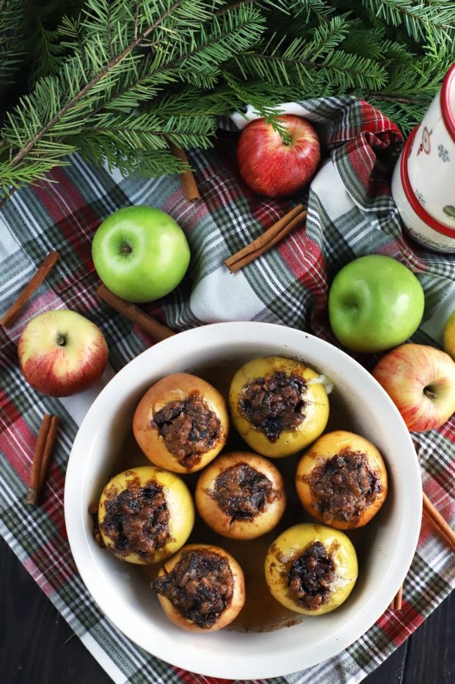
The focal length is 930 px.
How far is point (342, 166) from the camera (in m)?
0.737
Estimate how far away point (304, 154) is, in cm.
73.6
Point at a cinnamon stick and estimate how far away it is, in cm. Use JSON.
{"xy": [42, 456], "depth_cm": 75.6}
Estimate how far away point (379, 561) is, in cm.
69.5
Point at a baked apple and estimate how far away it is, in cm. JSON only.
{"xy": [145, 514], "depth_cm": 67.9}
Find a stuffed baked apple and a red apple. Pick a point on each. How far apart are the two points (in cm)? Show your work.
Stuffed baked apple: at (278, 405), depth ≈ 69.4 cm
Red apple: at (62, 352), depth ≈ 73.1 cm
Offset in the image plane ≈ 17.2 cm
Depth offset = 73.1 − 69.4 = 3.7 cm
Distance = √(offset in the image plane² + depth offset²) = √(17.2² + 3.7²) = 17.6 cm
